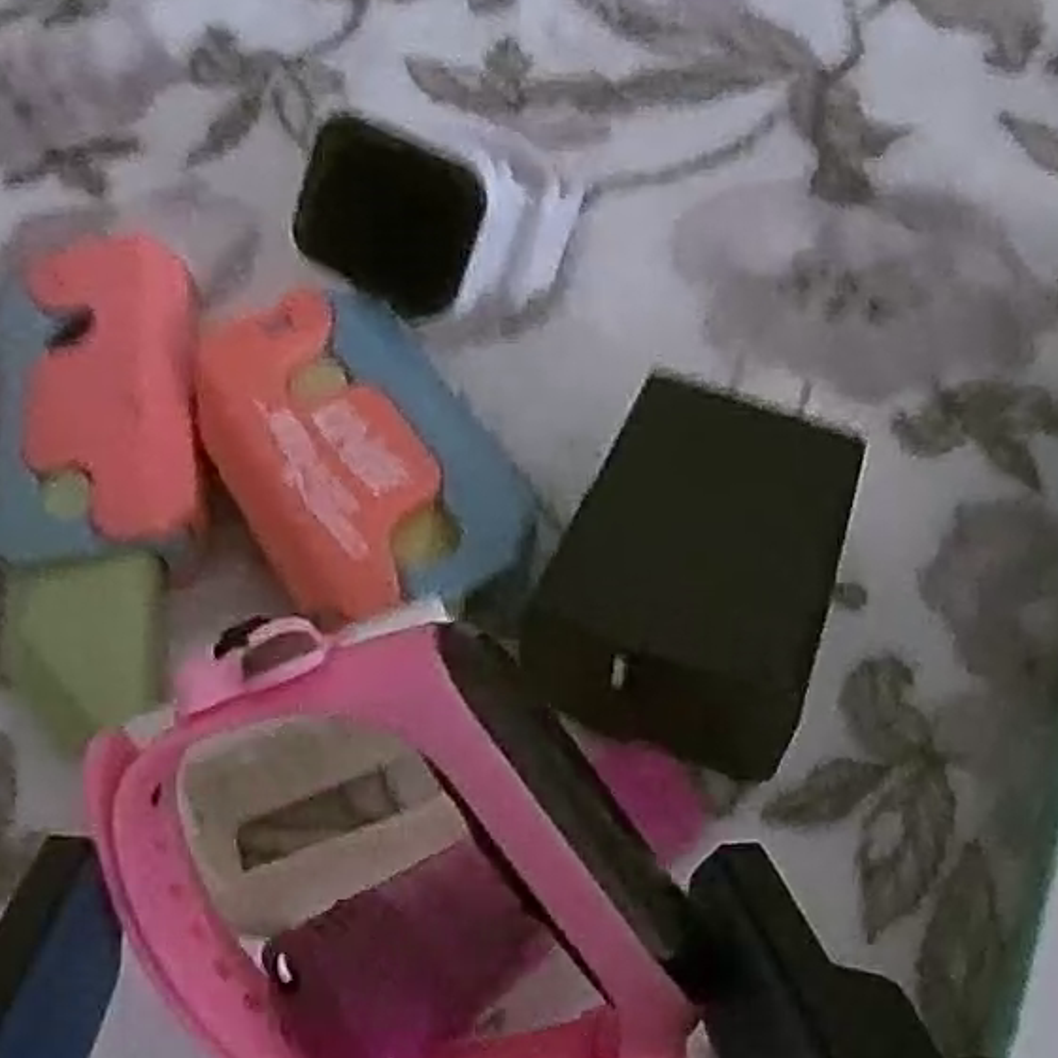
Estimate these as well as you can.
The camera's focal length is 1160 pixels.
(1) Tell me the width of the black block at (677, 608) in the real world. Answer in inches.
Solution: About 1.5 inches, judging by the image.
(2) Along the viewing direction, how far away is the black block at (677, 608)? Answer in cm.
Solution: 15.9 centimeters or so.
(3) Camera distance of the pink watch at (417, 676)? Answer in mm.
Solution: 107 millimeters or so.
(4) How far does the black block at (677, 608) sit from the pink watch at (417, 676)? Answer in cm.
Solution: Straight line: 6.4 centimeters.
